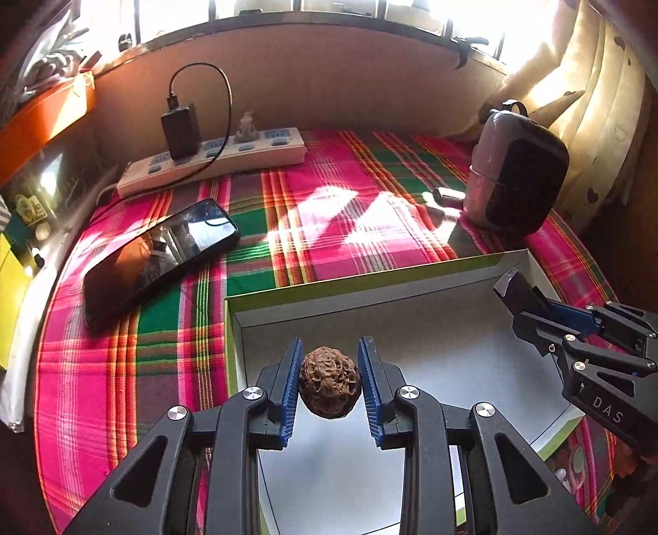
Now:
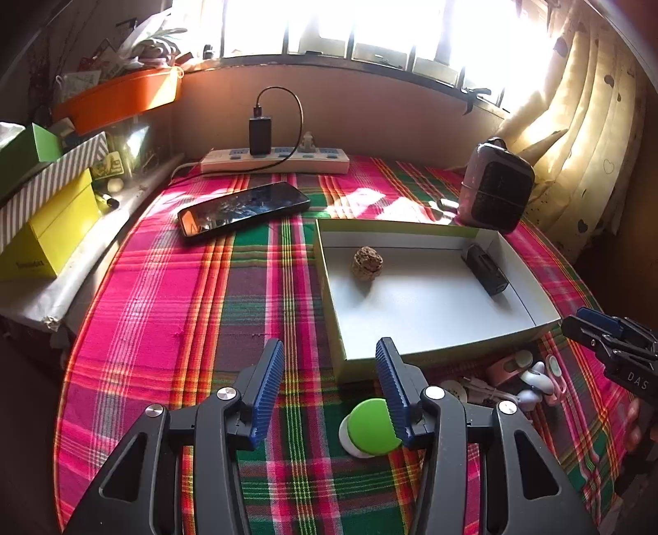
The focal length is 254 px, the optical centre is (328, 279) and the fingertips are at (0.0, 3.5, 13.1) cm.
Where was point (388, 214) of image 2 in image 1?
[362, 232]
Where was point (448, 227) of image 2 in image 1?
[458, 260]
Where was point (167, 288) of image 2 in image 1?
[84, 404]
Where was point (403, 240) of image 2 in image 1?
[384, 293]
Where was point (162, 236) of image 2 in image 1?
[72, 318]
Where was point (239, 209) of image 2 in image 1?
[140, 269]
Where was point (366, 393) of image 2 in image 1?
out of view
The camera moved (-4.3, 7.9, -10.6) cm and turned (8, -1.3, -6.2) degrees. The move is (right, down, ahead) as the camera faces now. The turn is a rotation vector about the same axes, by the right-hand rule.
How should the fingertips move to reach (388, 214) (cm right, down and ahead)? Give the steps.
In image 1: (362, 232)
Lens distortion: small
With the camera's turn undone = (362, 232) rotated by (-8, 1.3, 6.2) degrees = (370, 272)
Disparity in y = 272 - 214 = 58 px
Pixels from centre = 272 - 279 = -7 px
Depth = (focal length * move down - pixels from centre * move ahead) / disparity = (254 * 7.9 - (-7) * (-10.6)) / 58 = (2006.6 - 74.2) / 58 = 1932.4 / 58 = 33.3 cm
Right of the camera: about 8.2 cm
Down from the camera: about -8.9 cm
From the fingertips = (right, down, depth) - fingertips = (8.2, -8.9, 33.3) - (0.0, 3.5, 13.1) = (8.2, -12.4, 20.2) cm
Between the fingers? no
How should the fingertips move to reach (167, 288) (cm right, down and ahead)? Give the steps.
In image 1: (84, 404)
Lens distortion: too large to triangulate
Estimated depth: about 20.0 cm
Right of the camera: about -14.8 cm
Down from the camera: about 0.8 cm
From the fingertips = (right, down, depth) - fingertips = (-14.8, 0.8, 20.0) - (0.0, 3.5, 13.1) = (-14.8, -2.7, 6.9) cm
Between the fingers? no
